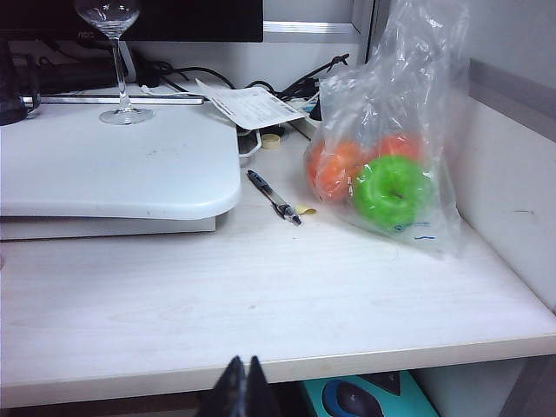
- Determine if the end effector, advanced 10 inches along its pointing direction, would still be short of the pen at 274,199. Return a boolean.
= True
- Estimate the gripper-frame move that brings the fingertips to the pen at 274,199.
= Left 0.4 inches, down 6.5 inches, forward 14.1 inches
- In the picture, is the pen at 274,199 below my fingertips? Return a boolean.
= False
